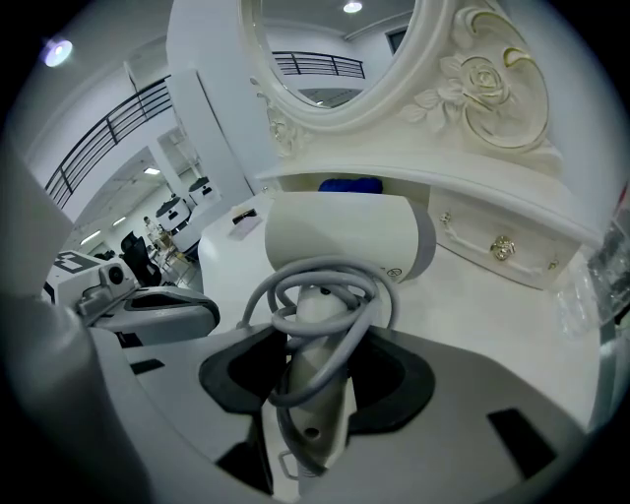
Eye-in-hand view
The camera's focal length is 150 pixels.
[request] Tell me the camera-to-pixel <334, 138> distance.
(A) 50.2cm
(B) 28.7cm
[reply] B
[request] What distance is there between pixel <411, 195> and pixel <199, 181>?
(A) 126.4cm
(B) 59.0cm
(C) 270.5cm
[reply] C
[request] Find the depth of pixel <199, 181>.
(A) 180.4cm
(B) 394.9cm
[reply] A
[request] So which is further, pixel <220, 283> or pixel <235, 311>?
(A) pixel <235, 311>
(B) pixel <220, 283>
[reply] B
